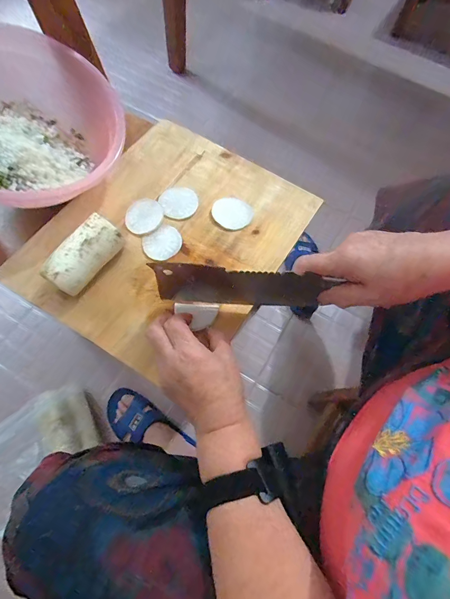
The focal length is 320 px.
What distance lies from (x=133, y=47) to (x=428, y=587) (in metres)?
1.630

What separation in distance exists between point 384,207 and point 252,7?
144.7 cm

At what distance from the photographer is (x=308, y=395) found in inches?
31.44

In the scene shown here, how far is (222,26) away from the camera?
1.561 metres

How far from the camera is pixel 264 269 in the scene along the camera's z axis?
1.417ft

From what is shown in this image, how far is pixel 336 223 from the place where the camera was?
1.138m

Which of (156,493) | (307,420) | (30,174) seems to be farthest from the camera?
(307,420)

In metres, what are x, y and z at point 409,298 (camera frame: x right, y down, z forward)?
(0.162, -0.001, 0.281)

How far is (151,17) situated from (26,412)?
1.380m

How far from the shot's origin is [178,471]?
351mm

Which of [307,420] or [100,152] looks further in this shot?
[307,420]

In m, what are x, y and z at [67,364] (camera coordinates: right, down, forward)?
(-0.428, 0.177, 0.867)

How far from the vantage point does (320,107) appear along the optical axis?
1.752 meters

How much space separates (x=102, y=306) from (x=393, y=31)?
1915 mm

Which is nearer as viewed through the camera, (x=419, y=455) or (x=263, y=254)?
(x=419, y=455)

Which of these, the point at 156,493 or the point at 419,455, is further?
the point at 156,493

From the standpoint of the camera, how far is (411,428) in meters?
0.271

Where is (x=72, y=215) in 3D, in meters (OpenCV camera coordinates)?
(-0.216, -0.119, 0.450)

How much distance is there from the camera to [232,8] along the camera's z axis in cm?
148.3

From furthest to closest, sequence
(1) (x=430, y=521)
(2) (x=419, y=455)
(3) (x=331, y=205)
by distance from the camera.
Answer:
1. (3) (x=331, y=205)
2. (2) (x=419, y=455)
3. (1) (x=430, y=521)

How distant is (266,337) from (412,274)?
1.930 feet

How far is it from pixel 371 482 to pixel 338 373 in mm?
585

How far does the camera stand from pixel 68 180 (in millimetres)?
455
